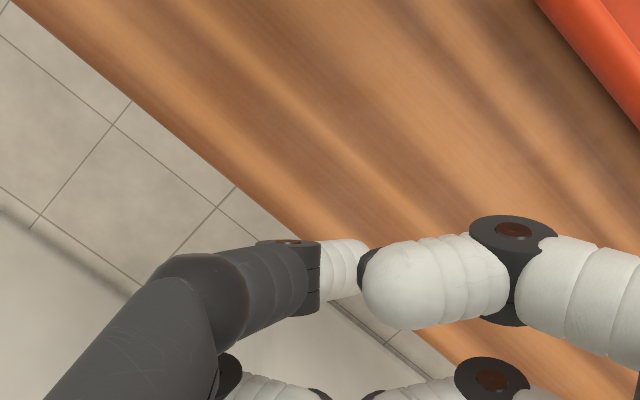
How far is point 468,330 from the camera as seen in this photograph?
348mm

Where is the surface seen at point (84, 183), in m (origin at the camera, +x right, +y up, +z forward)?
(-0.556, 0.039, 1.123)

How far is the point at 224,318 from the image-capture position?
0.258ft

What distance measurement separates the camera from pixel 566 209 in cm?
31.6

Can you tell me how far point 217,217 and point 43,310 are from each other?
419mm

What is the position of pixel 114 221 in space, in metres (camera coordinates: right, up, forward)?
(-0.501, -0.052, 1.160)

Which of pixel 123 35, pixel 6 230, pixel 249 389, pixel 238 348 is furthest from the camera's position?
pixel 6 230

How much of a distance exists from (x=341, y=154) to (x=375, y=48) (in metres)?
0.066

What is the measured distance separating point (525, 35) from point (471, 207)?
10.9cm

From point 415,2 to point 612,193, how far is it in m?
0.182

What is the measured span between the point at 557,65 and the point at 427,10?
0.086 metres

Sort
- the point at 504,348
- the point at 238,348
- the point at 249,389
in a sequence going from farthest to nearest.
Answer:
1. the point at 238,348
2. the point at 504,348
3. the point at 249,389

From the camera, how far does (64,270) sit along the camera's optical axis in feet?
3.751

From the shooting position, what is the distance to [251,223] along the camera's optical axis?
117.8cm

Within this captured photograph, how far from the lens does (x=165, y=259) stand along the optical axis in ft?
3.948

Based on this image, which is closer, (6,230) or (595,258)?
(595,258)

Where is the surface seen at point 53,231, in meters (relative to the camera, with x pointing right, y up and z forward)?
(-0.652, -0.077, 1.163)

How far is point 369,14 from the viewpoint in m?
0.267

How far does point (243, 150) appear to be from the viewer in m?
0.292

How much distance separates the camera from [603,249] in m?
0.084

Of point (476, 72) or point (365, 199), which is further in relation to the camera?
point (365, 199)

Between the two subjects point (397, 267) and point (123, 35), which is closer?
point (397, 267)

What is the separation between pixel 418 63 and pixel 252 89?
0.323ft
